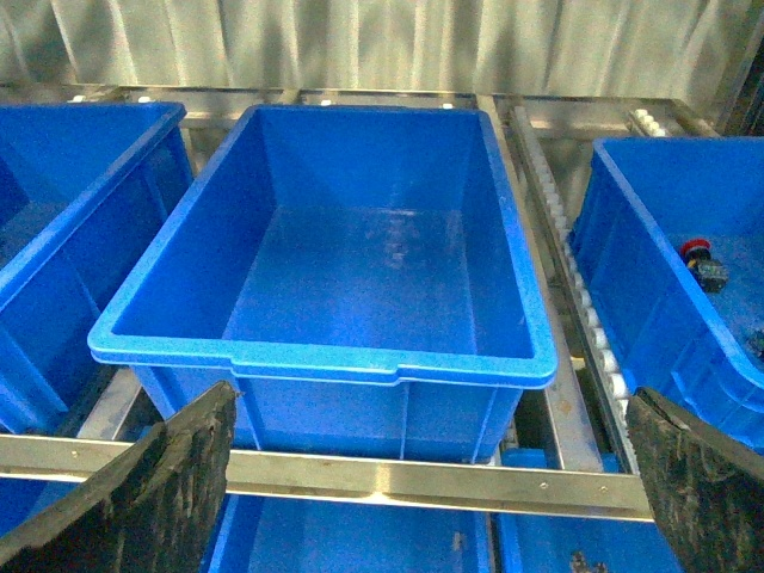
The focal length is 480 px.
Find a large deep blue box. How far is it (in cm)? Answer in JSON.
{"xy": [340, 269], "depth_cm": 68.4}
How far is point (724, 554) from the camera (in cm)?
7.5
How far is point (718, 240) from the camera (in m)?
0.77
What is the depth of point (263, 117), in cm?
72.6
